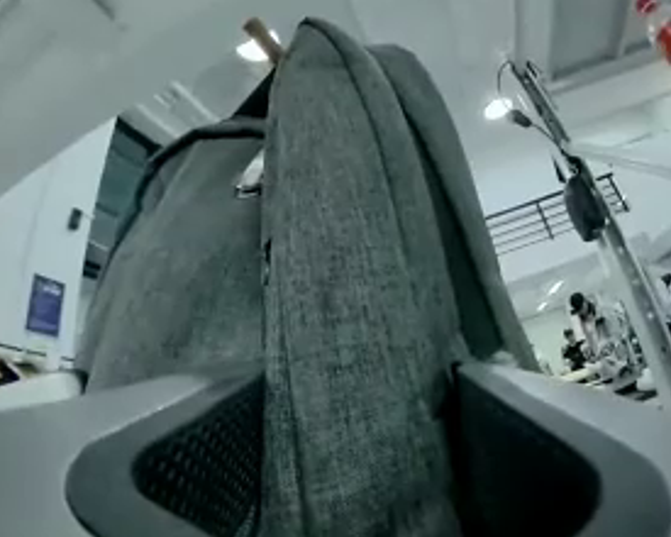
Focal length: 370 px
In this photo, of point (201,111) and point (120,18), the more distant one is point (201,111).
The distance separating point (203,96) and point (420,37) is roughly 2.65 meters.
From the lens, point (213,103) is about 4.09 meters away.
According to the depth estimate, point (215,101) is 4.05 meters from the camera.
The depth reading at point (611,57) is 0.56 meters.
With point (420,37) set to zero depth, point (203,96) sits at 0.52 meters.
